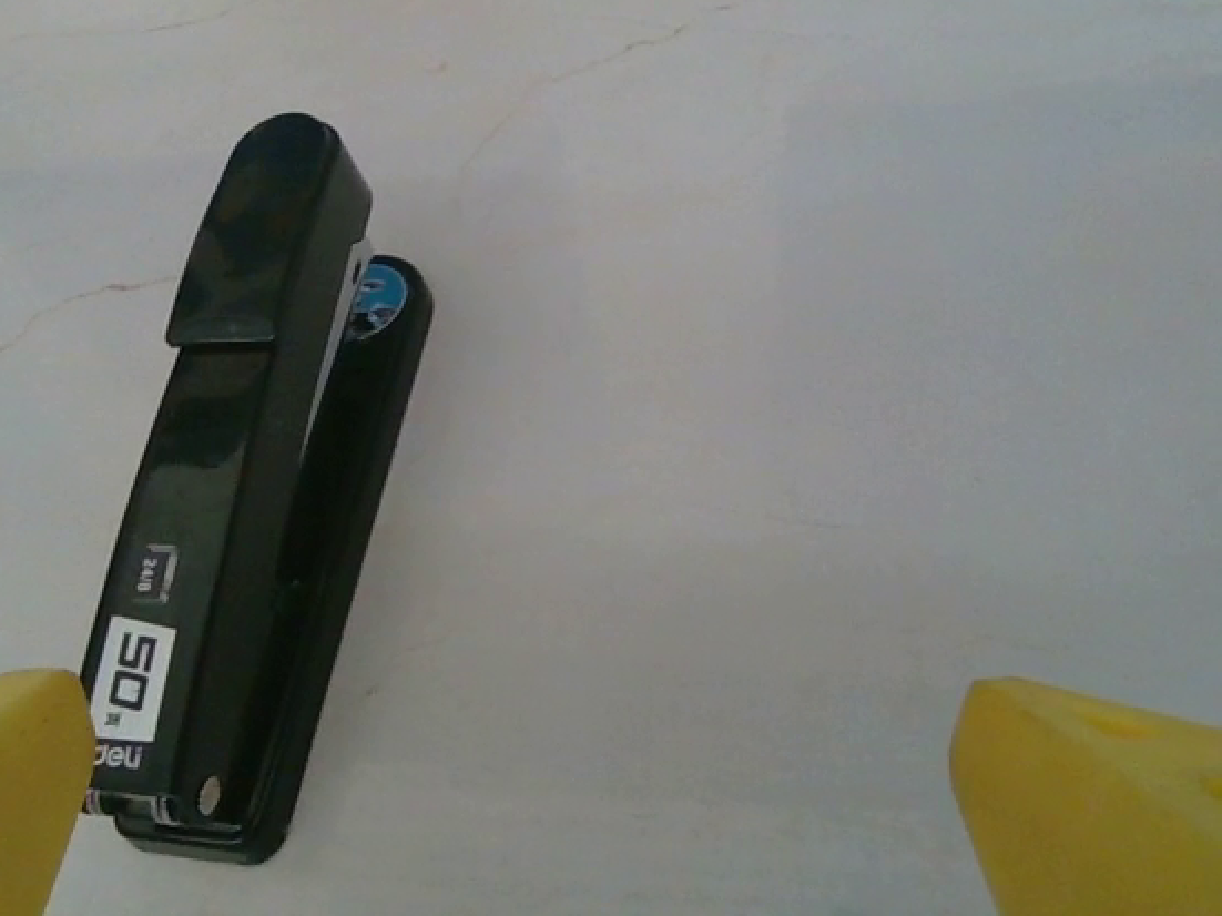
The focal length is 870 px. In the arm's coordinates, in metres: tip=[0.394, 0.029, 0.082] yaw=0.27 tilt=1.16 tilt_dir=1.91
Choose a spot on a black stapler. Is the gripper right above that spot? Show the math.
Black stapler: pixel (298, 329)
Going straight down, the gripper lands at: (587, 863)
Gap right in the image ≈ -0.049 m
Gap up in the image ≈ 0.089 m
Image right, in the arm's axes = (cos(yaw), sin(yaw)) = (cos(0.27), sin(0.27)) = (0.964, 0.267)
Image up, in the arm's axes = (-sin(yaw), cos(yaw)) = (-0.267, 0.964)
Move = gap right * image right + gap up * image up = -0.049 * (0.964, 0.267) + 0.089 * (-0.267, 0.964) = (-0.071, 0.073) m
Target = tip + move = (0.394, 0.029) + (-0.071, 0.073) = (0.323, 0.102) m
Distance to move = sqrt((-0.071)^2 + 0.073^2) = 0.102 m
Lined up (within 0.02 m)? 0.102 >= 0.02, so no
